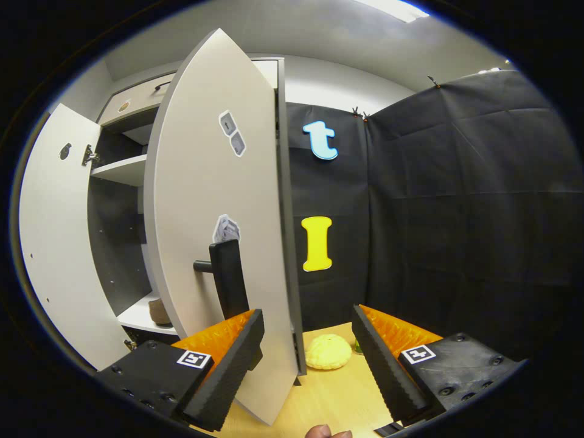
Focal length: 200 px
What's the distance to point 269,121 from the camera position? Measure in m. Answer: 0.321 m.
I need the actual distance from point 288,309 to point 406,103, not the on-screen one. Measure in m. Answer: 1.164 m.
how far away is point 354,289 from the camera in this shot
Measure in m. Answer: 1.096 m.
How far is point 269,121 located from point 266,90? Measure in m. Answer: 0.089 m.
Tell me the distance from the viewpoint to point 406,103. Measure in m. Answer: 0.729 m.
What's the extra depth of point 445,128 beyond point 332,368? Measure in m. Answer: 0.087 m.
